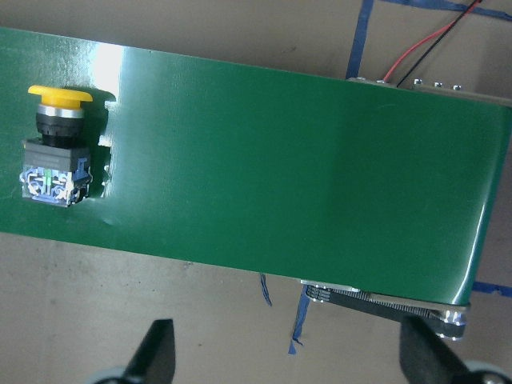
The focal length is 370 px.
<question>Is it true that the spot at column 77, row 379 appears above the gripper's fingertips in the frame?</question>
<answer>no</answer>
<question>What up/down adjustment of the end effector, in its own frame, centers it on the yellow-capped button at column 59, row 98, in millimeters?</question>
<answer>up by 111 mm</answer>
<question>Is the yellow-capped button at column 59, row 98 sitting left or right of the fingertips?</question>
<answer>left</answer>
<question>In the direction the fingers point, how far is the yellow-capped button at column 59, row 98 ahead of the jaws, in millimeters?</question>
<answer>105 mm</answer>
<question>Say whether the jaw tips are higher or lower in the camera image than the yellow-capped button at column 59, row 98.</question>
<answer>lower</answer>
